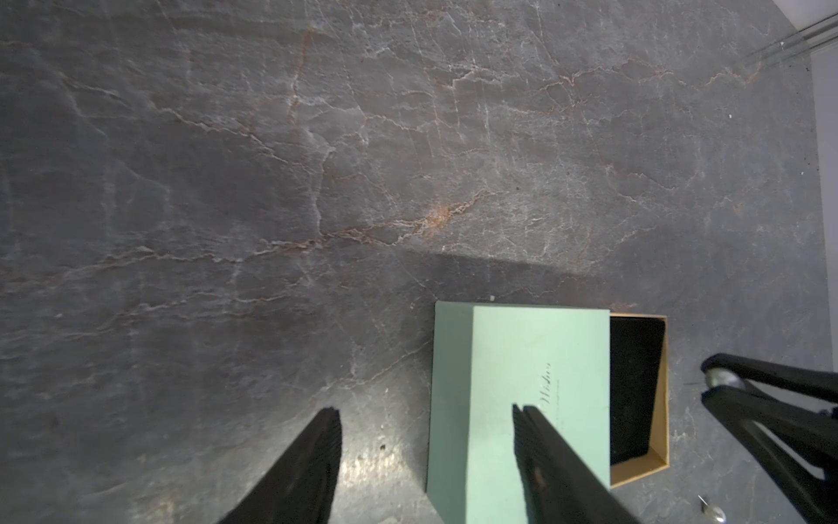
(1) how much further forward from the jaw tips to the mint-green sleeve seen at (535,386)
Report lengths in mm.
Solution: 34 mm.
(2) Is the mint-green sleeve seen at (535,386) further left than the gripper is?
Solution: No.
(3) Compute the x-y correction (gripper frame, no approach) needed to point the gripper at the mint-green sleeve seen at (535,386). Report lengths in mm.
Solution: Right 53 mm and down 23 mm.
